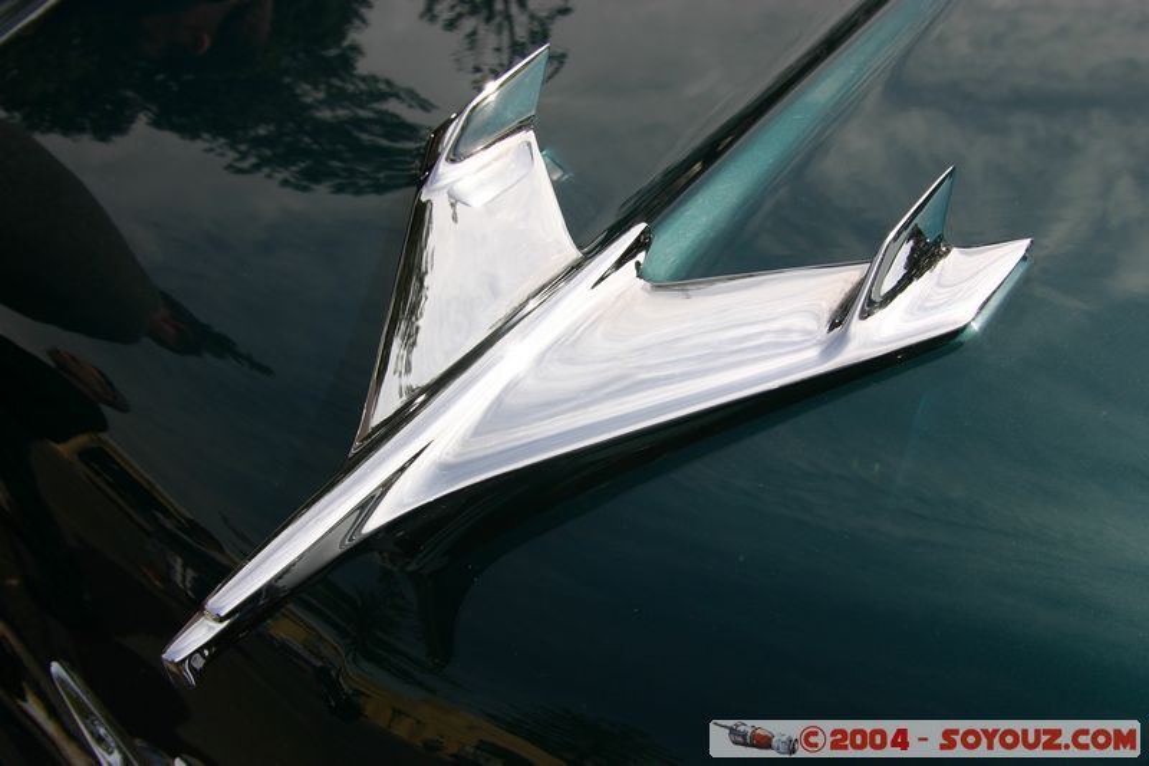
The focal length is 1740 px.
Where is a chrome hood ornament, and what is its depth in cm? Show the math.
Position in the image: (573, 342)
Edges: (164, 651), (1026, 242)
Size in pixels = sqrt((1026 - 164)^2 + (651 - 242)^2) = 954 px
Real size: about 36.0 cm
Distance = focal length * real size / size in pixels = 1740 * 36.0 / 954 = 65.7 cm
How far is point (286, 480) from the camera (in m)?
0.637
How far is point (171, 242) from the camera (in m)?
0.706
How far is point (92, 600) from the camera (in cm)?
65.0
